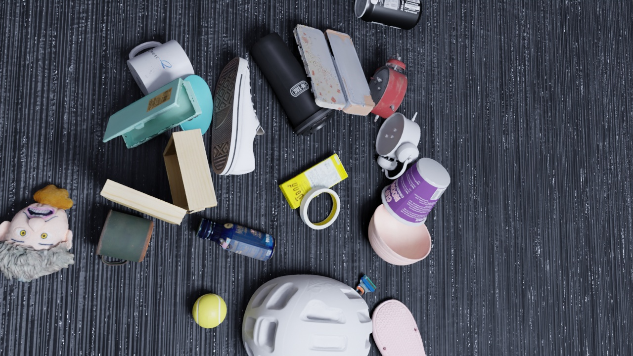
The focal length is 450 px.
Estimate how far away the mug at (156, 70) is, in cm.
89.0
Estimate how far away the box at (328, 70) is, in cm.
98.4
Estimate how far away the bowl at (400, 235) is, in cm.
102.7
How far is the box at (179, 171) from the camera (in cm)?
79.3
